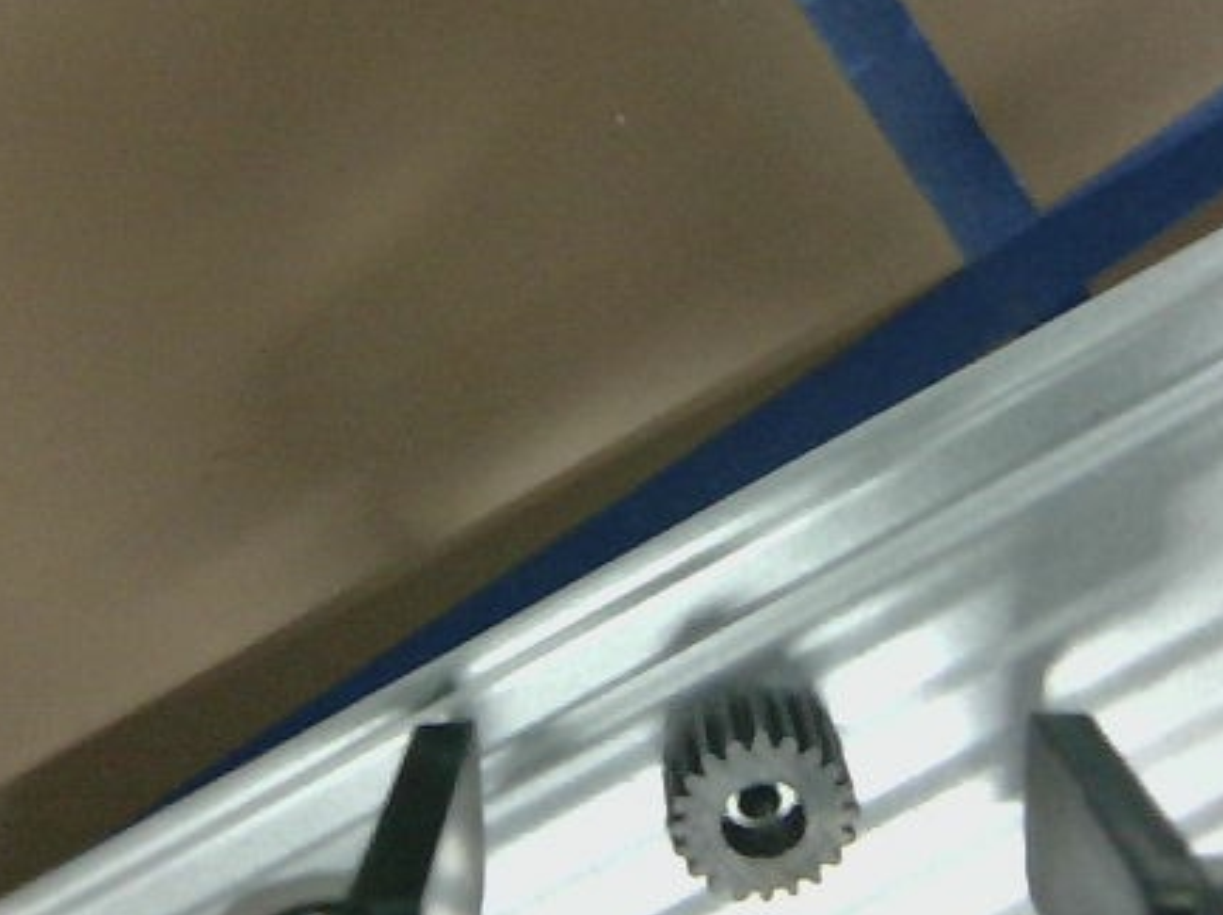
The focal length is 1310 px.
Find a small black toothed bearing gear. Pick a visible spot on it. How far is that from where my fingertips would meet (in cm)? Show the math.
Where the fingertips would meet: at (752, 789), depth ≈ 16.0 cm
Small black toothed bearing gear: at (764, 809), depth ≈ 14.9 cm
Ahead = object depth - fingertip depth = 14.9 - 16.0 = -1.1 cm
Right of the fingertips ≈ 0.1 cm
Down from the fingertips ≈ -0.2 cm
Distance = √(ahead² + right² + down²) = √((-1.1)² + 0.1² + (-0.2)²) = 1.1 cm
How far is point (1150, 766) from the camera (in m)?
0.156
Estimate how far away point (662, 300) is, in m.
0.154
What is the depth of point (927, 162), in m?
0.152
